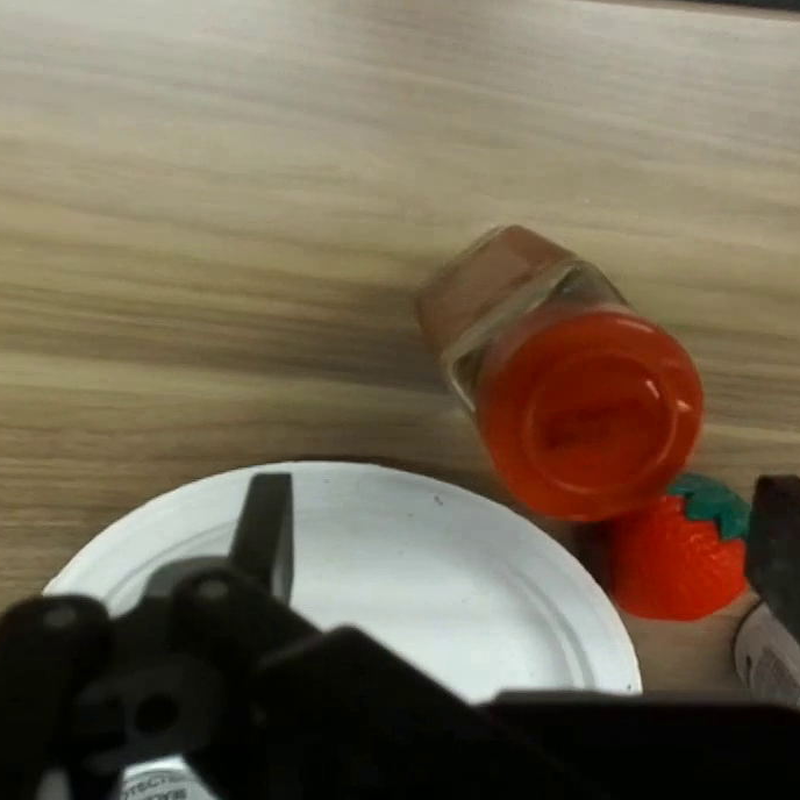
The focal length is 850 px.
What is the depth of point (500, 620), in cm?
30.0
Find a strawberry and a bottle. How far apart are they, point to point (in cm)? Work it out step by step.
Strawberry: at (677, 548), depth ≈ 25.5 cm
Bottle: at (573, 379), depth ≈ 16.5 cm
Gap in the image plane ≈ 7.3 cm
Depth gap = 25.5 - 16.5 = 9.0 cm
Straight-line distance = √(gap in the image plane² + depth gap²) = √(7.3² + 9.0²) = 11.6 cm
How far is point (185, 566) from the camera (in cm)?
28.4
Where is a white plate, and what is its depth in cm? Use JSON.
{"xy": [429, 569], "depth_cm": 29.4}
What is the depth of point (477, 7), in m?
0.245
